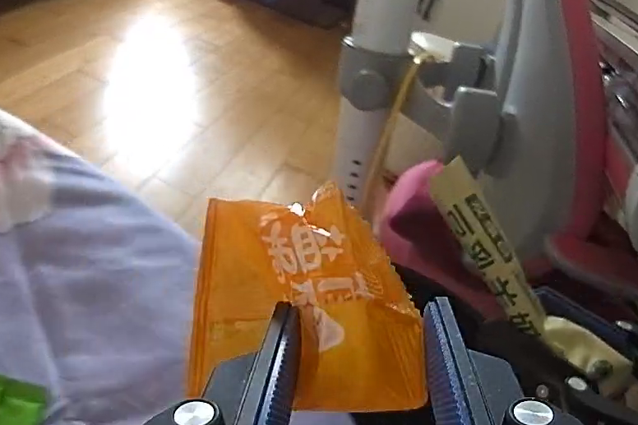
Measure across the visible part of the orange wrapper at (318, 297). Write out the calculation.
Physical size: about 5.9 cm
Endpoints: (196, 290), (413, 303)
Apparent size = sqrt((413 - 196)^2 + (303 - 290)^2) = 217 px
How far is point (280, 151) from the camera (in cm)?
145.8
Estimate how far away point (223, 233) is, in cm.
14.1
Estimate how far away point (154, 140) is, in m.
1.278
